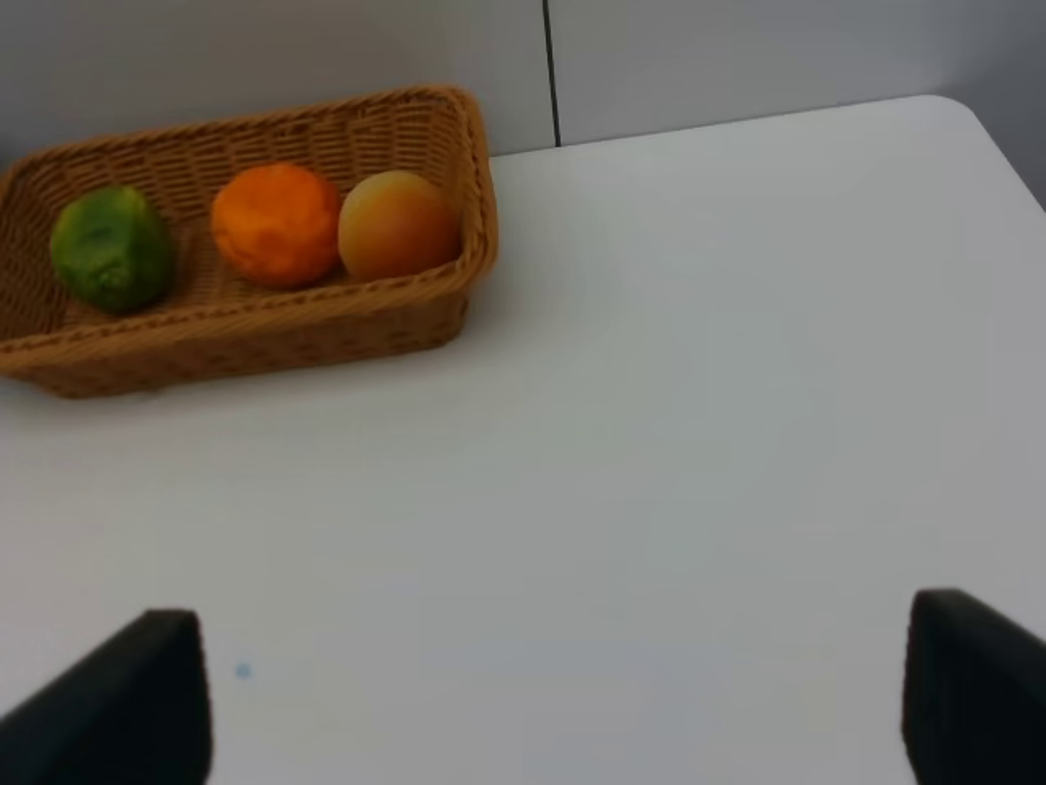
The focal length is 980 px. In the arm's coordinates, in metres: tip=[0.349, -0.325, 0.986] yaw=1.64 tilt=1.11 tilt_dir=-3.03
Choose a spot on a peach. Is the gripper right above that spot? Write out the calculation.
Peach: pixel (396, 226)
Where the gripper would land: below the image
Offset right in the image ≈ -0.086 m
Offset up in the image ≈ 0.354 m
Image right, in the arm's axes = (cos(yaw), sin(yaw)) = (cos(1.64), sin(1.64)) = (-0.069, 0.998)
Image up, in the arm's axes = (-sin(yaw), cos(yaw)) = (-0.998, -0.069)
Move = offset right · image right + offset up · image up = -0.086 · (-0.069, 0.998) + 0.354 · (-0.998, -0.069) = (-0.347, -0.110) m
Goal = tip + move = (0.349, -0.325) + (-0.347, -0.110) = (0.002, -0.435) m
Length of the move = √((-0.347)² + (-0.110)²) = 0.364 m
Lined up (within 0.02 m)? 0.364 ≥ 0.02, so no
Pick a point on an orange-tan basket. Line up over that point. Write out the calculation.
Orange-tan basket: pixel (245, 336)
Where the gripper would land: below the image
Offset right in the image ≈ -0.162 m
Offset up in the image ≈ 0.297 m
Image right, in the arm's axes = (cos(yaw), sin(yaw)) = (cos(1.64), sin(1.64)) = (-0.069, 0.998)
Image up, in the arm's axes = (-sin(yaw), cos(yaw)) = (-0.998, -0.069)
Move = offset right · image right + offset up · image up = -0.162 · (-0.069, 0.998) + 0.297 · (-0.998, -0.069) = (-0.285, -0.182) m
Goal = tip + move = (0.349, -0.325) + (-0.285, -0.182) = (0.064, -0.507) m
Length of the move = √((-0.285)² + (-0.182)²) = 0.338 m
Lined up before moving (within 0.02 m)? 0.338 ≥ 0.02, so no
